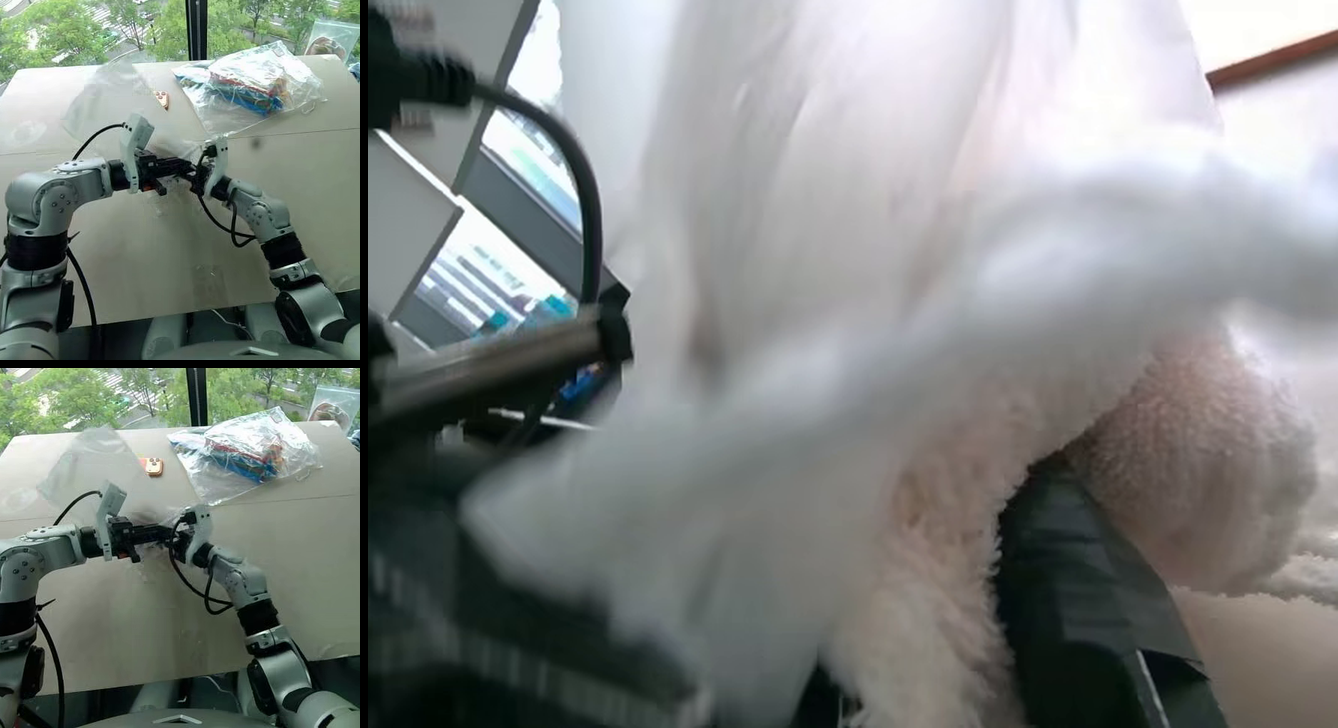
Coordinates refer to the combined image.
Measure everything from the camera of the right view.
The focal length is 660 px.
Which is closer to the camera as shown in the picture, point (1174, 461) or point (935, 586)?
point (935, 586)

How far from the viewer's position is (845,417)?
69 millimetres

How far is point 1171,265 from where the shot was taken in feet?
0.256

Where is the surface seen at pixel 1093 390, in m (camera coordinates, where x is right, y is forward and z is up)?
(0.028, 0.078, -0.003)

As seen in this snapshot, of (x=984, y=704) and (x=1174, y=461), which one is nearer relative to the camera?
(x=984, y=704)

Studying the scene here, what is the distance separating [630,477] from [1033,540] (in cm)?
4.4

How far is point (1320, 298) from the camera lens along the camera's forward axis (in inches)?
3.51

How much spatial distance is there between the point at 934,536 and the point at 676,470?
0.096ft

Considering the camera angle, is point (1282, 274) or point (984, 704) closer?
point (984, 704)

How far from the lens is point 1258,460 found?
88 mm

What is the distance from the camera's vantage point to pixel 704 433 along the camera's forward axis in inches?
2.93

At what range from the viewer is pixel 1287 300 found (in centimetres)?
8.8

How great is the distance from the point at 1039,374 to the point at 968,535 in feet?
0.067

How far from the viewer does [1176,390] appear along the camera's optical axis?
0.289 feet

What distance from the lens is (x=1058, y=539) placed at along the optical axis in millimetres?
62

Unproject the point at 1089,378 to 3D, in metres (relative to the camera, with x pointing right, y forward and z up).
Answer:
(0.028, 0.078, -0.002)

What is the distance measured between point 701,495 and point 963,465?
2.9cm
